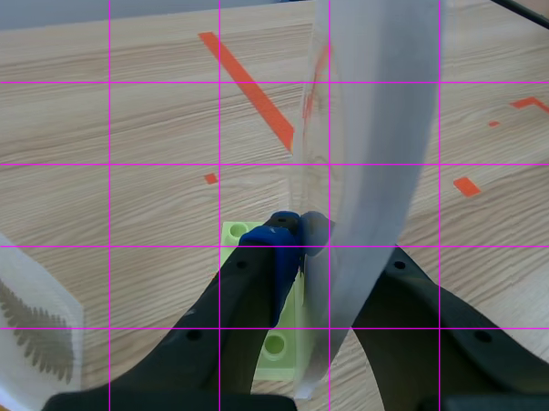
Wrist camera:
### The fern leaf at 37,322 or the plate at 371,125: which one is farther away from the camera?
fern leaf

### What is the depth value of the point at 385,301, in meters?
0.092

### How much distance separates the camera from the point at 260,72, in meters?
0.394

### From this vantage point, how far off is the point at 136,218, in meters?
0.252

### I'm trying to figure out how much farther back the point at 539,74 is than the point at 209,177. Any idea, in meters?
0.182

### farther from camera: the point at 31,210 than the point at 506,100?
No

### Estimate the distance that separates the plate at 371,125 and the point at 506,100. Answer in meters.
0.452

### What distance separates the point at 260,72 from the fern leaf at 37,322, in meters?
0.321

